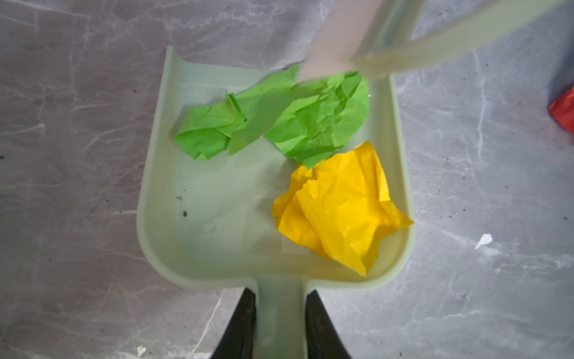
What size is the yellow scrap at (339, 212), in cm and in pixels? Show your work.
Actual size ≈ 4.7 cm
Edge pixels: (308, 247), (381, 166)
Apparent size = sqrt((381 - 308)^2 + (247 - 166)^2) = 109 px
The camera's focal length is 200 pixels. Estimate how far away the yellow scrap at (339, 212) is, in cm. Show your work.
Distance = focal length * actual size / apparent size = 200 * 4.7 / 109 = 8.6 cm
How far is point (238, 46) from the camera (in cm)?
12.7
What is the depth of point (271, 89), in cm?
11.1
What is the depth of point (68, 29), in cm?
12.4
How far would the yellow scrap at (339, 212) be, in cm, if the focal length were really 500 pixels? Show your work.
Distance = focal length * actual size / apparent size = 500 * 4.7 / 109 = 21.6 cm
